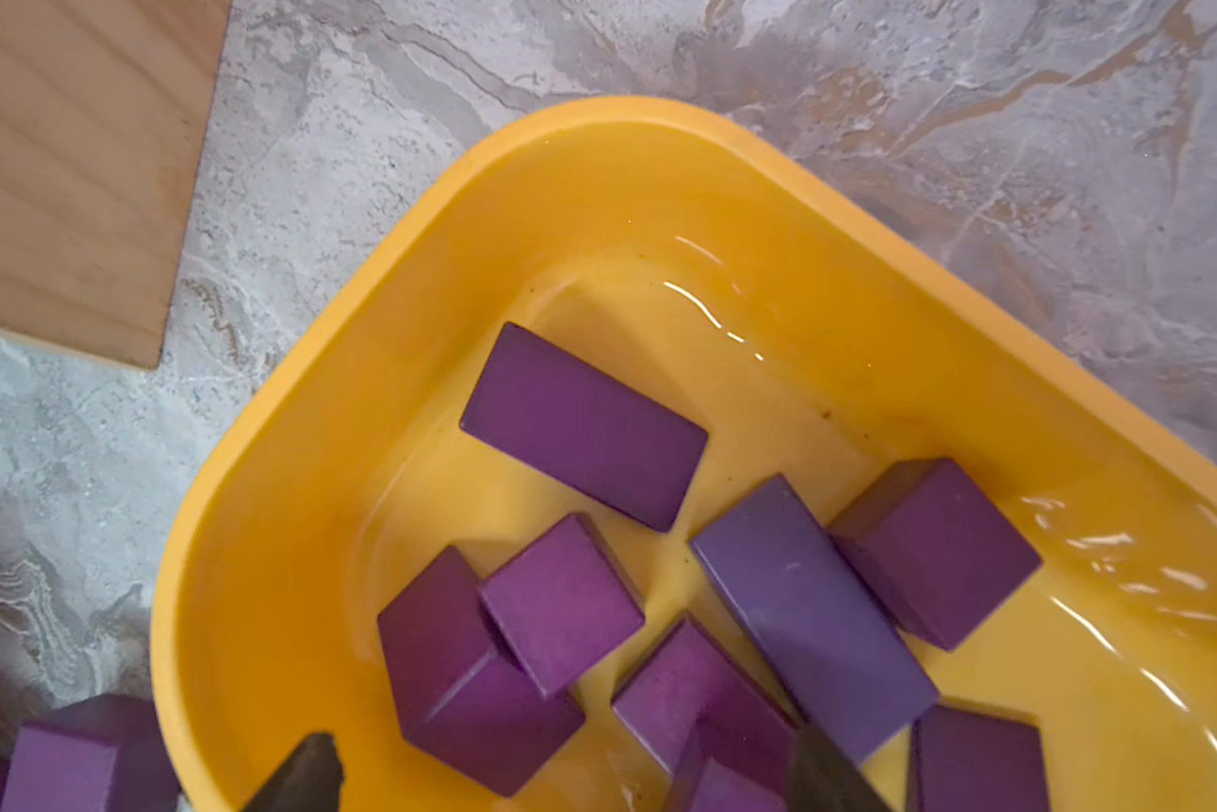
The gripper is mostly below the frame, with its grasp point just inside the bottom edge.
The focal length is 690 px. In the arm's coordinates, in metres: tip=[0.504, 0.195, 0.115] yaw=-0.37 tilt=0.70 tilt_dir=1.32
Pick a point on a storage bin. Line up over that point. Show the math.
Storage bin: at (313, 460)
Going straight down, the gripper lands at: (583, 686)
Offset right in the image ≈ -0.063 m
Offset up in the image ≈ 0.047 m
Image right, in the arm's axes = (cos(yaw), sin(yaw)) = (cos(-0.37), sin(-0.37)) = (0.932, -0.362)
Image up, in the arm's axes = (-sin(yaw), cos(yaw)) = (0.362, 0.932)
Move = offset right · image right + offset up · image up = -0.063 · (0.932, -0.362) + 0.047 · (0.362, 0.932) = (-0.042, 0.067) m
Target = tip + move = (0.504, 0.195) + (-0.042, 0.067) = (0.462, 0.262) m
Length of the move = √((-0.042)² + 0.067²) = 0.079 m
Lined up already (within 0.02 m)? 0.079 ≥ 0.02, so no
